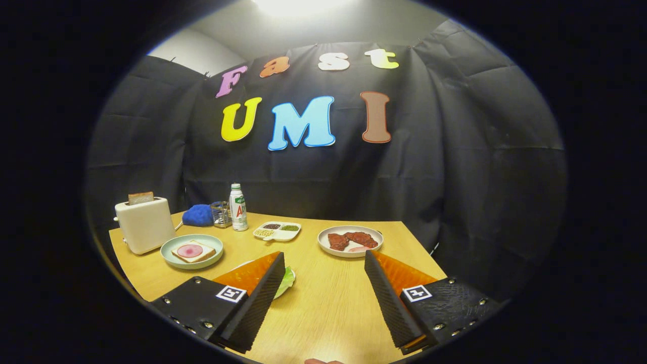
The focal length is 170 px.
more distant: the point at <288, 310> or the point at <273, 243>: The point at <273, 243>.
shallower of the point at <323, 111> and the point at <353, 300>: The point at <353, 300>.
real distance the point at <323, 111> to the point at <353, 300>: 71 centimeters.
